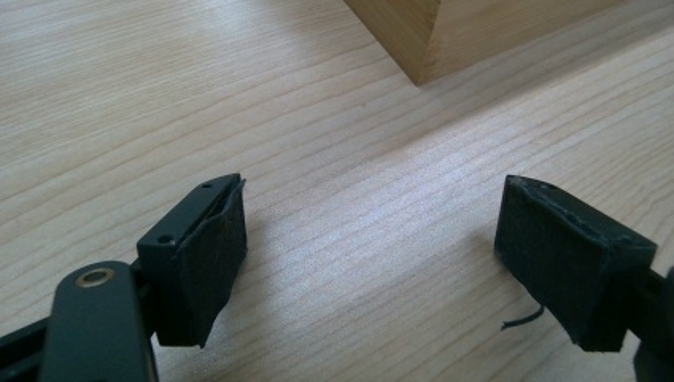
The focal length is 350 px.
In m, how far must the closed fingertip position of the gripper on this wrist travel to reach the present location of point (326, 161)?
0.022

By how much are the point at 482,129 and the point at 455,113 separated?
11 mm

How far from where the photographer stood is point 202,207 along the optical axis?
72 mm

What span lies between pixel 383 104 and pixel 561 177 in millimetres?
66

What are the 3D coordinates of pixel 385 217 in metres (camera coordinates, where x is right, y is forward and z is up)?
(0.016, 0.108, -0.008)

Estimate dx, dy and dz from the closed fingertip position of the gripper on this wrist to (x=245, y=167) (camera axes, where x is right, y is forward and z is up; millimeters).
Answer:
(-41, 5, 14)

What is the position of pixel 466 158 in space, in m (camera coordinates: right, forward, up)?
(0.045, 0.118, 0.011)

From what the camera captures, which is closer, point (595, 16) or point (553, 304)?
point (553, 304)

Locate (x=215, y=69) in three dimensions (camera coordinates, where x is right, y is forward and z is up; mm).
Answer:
(-48, 138, 49)

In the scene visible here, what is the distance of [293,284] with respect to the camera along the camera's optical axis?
9.9cm

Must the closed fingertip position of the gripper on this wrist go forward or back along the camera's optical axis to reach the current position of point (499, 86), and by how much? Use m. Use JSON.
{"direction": "forward", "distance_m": 0.021}

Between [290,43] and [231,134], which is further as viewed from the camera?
[290,43]

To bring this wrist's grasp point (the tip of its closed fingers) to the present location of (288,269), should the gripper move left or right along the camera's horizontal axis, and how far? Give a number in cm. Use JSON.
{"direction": "left", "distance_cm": 2.4}

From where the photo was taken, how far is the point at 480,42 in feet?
0.424

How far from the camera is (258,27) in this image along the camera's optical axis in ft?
0.491

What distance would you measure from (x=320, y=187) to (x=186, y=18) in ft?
0.345

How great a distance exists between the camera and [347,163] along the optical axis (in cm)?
11.8

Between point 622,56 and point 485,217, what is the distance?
0.329ft

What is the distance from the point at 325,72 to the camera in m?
0.137

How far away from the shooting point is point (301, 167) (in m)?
0.117

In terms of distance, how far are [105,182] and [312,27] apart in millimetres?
102

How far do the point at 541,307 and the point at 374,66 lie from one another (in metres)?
0.102

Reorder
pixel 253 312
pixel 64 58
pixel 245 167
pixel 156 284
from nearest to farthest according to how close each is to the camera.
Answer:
1. pixel 156 284
2. pixel 253 312
3. pixel 245 167
4. pixel 64 58

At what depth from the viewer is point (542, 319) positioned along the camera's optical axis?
3.71 inches

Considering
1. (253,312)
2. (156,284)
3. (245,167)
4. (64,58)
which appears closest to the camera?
(156,284)

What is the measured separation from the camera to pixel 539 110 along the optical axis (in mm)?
128

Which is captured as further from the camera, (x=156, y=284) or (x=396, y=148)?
(x=396, y=148)
